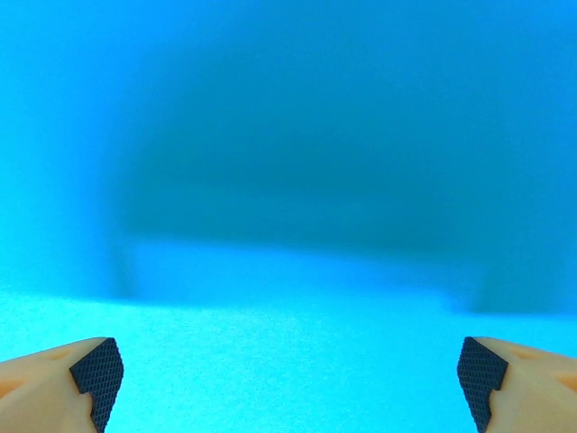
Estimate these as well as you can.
The distance from the camera to the teal paper at (288, 179) is 96 mm.
Relative to the camera, the surface at (446, 134) sits at a depth of 90 mm.
The real-world distance between the surface at (96, 266) and the teal paper at (288, 179) is approximately 65 mm.
The camera sees the surface at (96, 266) at a depth of 107 mm.
How much farther the surface at (225, 334) is than the surface at (54, 111) from the camera: 21 mm.
